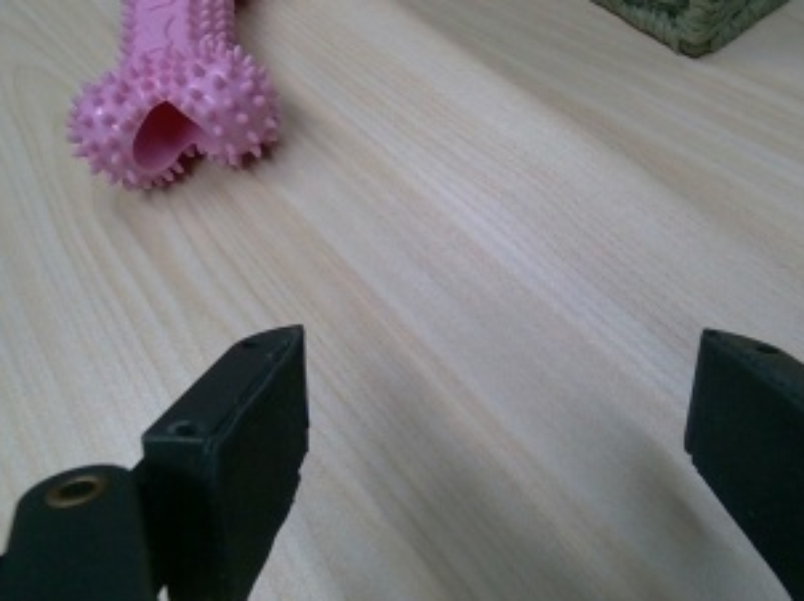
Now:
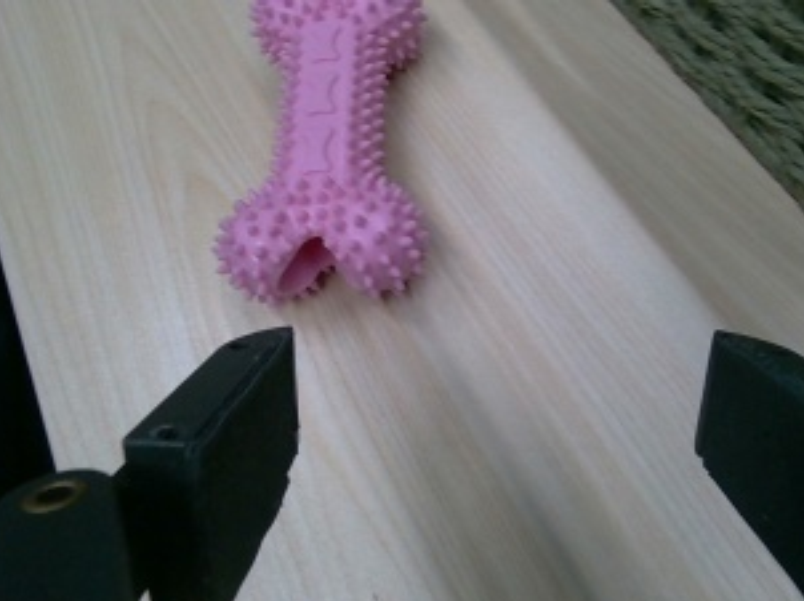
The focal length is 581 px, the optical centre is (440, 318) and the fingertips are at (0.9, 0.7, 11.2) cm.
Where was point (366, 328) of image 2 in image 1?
[233, 197]
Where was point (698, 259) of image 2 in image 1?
[539, 77]
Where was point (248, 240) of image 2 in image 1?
[93, 110]
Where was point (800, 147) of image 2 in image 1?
out of view
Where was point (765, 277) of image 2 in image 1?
[601, 78]
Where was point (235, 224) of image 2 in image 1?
[83, 102]
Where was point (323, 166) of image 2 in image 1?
[165, 42]
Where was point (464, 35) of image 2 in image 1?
out of view
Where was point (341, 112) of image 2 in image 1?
[180, 1]
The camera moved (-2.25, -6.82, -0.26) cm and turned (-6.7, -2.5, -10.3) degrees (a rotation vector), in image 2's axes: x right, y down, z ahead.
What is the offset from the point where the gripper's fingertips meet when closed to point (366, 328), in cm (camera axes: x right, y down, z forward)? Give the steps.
Same point in image 1: (233, 197)
Lens distortion: small
With the camera's turn undone = (233, 197) rotated by (6.7, 2.5, 10.3) degrees = (286, 92)
Parallax in y = 92 - 328 = -236 px
Pixels from centre = 92 - 318 = -226 px
Depth = (focal length · move down - pixels from centre · move ahead) / parallax = (581 · (-6.82) - (-226) · (-0.26)) / (-236) = (-3962.42 - 58.76) / (-236) = -4021.18 / (-236) = 17.0 cm
Right of the camera = (x - centre x) · depth / focal length = (366 - 440) · 17.0 / 581 = -2.2 cm
Down from the camera = (y - centre y) · depth / focal length = (328 - 318) · 17.0 / 581 = 0.3 cm
Offset = (right, down, depth) - fingertips = (-2.2, 0.3, 17.0) - (0.9, 0.7, 11.2) = (-3.1, -0.4, 5.8) cm
Between the fingers? no
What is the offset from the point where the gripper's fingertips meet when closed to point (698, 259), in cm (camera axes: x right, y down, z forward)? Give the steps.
Same point in image 1: (539, 77)
Lens distortion: small
With the camera's turn undone = (539, 77) rotated by (6.7, 2.5, 10.3) degrees = (622, 16)
Parallax in y = 16 - 259 = -243 px
Pixels from centre = 16 - 318 = -302 px
Depth = (focal length · move down - pixels from centre · move ahead) / parallax = (581 · (-6.82) - (-302) · (-0.26)) / (-243) = (-3962.42 - 78.52) / (-243) = -4040.94 / (-243) = 16.6 cm
Right of the camera = (x - centre x) · depth / focal length = (698 - 440) · 16.6 / 581 = 7.4 cm
Down from the camera = (y - centre y) · depth / focal length = (259 - 318) · 16.6 / 581 = -1.7 cm
Offset = (right, down, depth) - fingertips = (7.4, -1.7, 16.6) - (0.9, 0.7, 11.2) = (6.5, -2.4, 5.4) cm
Between the fingers? no
